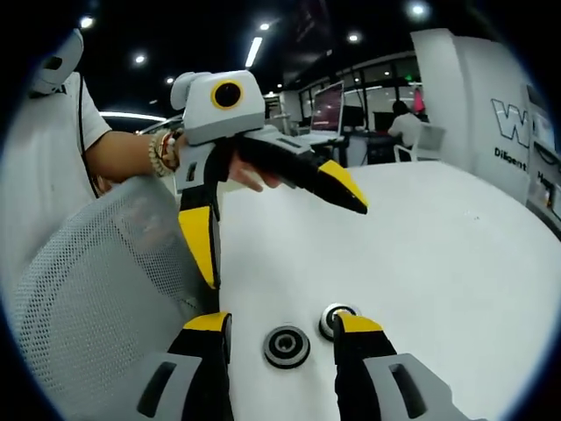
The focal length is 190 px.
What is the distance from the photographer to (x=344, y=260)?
256mm

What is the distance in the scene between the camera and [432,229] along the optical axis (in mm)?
281

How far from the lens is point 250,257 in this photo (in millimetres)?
289

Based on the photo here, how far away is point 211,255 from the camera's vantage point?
0.101 meters

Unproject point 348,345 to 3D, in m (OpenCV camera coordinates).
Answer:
(0.030, 0.056, 0.068)

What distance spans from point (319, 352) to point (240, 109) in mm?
238

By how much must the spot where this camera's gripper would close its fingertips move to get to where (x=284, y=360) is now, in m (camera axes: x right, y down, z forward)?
(-0.003, 0.059, 0.006)

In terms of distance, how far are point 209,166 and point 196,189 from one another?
0.031 m

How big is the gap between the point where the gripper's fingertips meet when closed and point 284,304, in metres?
0.087

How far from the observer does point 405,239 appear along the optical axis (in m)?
0.274

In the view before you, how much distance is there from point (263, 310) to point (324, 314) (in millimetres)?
74

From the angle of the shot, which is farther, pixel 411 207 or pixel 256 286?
pixel 411 207

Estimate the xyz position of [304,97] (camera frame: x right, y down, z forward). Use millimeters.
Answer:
(639, -3657, 4538)

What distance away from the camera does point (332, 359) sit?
138 millimetres

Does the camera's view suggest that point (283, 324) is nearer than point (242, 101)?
No

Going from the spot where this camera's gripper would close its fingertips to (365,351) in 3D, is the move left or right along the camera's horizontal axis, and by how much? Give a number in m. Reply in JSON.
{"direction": "right", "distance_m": 0.031}

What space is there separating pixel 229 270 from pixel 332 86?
77.0 cm

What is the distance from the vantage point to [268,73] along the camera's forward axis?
11.258 ft

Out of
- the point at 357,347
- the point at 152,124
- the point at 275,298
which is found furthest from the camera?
the point at 152,124

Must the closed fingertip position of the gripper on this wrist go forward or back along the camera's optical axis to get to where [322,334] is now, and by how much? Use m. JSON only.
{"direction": "forward", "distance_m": 0.033}

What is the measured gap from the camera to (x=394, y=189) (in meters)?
0.465

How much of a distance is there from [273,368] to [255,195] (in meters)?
0.450

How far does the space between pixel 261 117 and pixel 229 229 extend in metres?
0.264

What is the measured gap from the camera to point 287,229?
0.348m

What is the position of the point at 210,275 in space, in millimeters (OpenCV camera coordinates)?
(-40, 30, 96)

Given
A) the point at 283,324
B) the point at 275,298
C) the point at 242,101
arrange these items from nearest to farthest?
1. the point at 242,101
2. the point at 283,324
3. the point at 275,298

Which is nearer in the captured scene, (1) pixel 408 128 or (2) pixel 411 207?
(2) pixel 411 207
